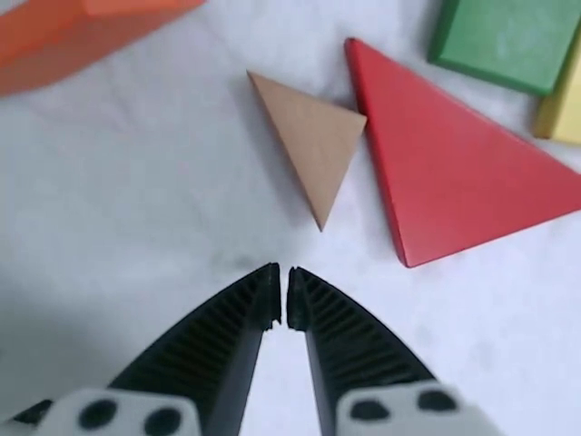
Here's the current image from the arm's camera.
Between pixel (379,402) and pixel (530,31), the one closer to the camera is pixel (379,402).
Looking through the camera, pixel (70,45) is about 0.091 metres away.
Checking pixel (426,193) against pixel (370,321), the one with less depth is pixel (370,321).
In this image, the depth of pixel (245,312) is roughly 0.105 metres.
Along the camera's viewing axis, pixel (67,131) is 0.113 metres out.
The straight-line distance between pixel (245,312) and pixel (530,31) is 0.105 metres.
